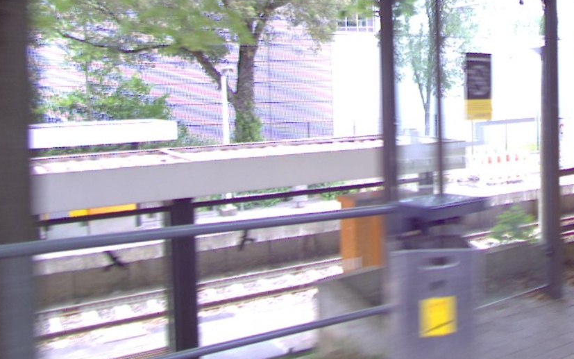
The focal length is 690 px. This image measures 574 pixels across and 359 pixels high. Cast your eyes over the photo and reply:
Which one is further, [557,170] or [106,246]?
[106,246]

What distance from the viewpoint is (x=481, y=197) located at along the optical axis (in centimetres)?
2073

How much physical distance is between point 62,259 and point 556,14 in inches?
547

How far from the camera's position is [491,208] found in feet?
72.0

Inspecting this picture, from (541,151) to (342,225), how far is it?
351 cm

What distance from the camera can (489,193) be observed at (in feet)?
68.7

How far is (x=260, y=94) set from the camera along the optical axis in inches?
1477

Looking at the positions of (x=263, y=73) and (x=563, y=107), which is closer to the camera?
(x=563, y=107)

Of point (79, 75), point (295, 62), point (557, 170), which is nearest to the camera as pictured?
point (557, 170)

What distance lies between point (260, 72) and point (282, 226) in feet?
66.2

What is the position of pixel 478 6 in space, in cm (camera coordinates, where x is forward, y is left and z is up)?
(3097, -895, 779)

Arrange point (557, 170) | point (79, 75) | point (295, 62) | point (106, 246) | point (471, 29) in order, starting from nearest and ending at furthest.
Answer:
point (557, 170)
point (106, 246)
point (471, 29)
point (79, 75)
point (295, 62)

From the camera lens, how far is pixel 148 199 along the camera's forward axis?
8345 mm

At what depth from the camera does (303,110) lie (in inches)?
1472

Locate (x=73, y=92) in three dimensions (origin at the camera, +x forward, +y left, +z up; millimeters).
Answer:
(32775, 9374, 3817)

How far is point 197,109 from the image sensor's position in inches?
1493

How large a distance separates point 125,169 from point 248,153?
2.48m

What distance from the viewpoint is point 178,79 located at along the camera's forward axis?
37809 millimetres

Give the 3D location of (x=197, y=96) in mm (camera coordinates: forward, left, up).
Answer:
(37887, 4660, 4321)

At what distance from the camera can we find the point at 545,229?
426 inches

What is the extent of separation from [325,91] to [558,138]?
108ft

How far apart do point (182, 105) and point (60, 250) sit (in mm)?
21654
